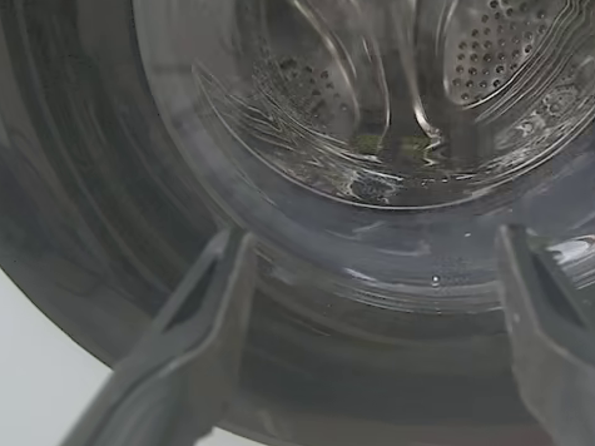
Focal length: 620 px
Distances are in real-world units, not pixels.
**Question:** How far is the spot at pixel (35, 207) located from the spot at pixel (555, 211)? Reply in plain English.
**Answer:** Looks like 289 mm.

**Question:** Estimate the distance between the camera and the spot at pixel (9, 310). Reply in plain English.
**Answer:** Estimated at 376 mm.

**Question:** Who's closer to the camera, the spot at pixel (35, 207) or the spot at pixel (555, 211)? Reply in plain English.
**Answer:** The spot at pixel (35, 207), by the look of it.

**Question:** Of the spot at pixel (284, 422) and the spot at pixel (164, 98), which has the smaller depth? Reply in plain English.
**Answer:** Should be the spot at pixel (164, 98).

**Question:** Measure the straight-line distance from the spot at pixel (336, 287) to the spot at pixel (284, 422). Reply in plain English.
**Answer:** Approximately 88 mm.

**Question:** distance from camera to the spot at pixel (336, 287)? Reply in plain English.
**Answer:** That's 364 mm.

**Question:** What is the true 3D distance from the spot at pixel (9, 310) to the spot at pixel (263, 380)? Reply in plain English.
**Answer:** Roughly 150 mm in a straight line.

